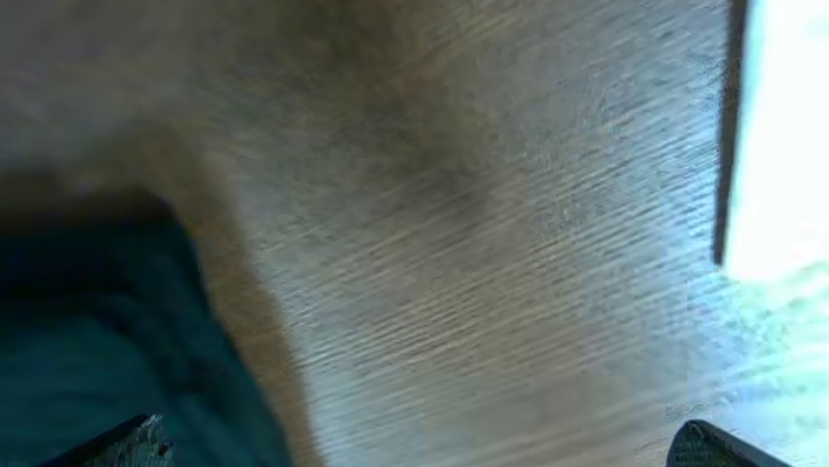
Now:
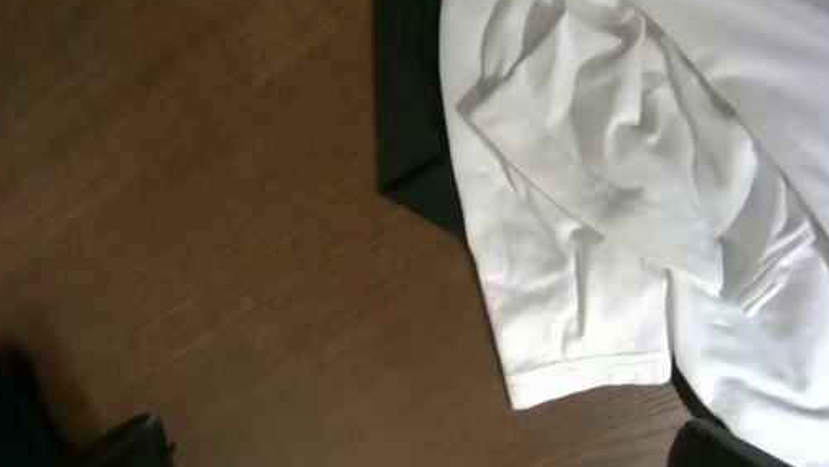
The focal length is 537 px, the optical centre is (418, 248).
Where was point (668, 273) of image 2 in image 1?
out of view
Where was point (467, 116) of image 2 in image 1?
out of view
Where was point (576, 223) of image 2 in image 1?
out of view
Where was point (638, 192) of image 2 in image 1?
out of view
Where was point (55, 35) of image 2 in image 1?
out of view
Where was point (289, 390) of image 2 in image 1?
[209, 210]
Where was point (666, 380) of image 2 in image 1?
out of view
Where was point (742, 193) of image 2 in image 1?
out of view
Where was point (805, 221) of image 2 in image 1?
out of view
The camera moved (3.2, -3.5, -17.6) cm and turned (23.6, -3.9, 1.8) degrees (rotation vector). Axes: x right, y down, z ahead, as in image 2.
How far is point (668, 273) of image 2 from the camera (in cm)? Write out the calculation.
In image 1: out of view, so can't triangulate
Estimated depth ≈ 24.8 cm
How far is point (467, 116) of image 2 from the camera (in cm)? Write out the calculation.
In image 1: out of view, so can't triangulate
Estimated depth ≈ 26.2 cm
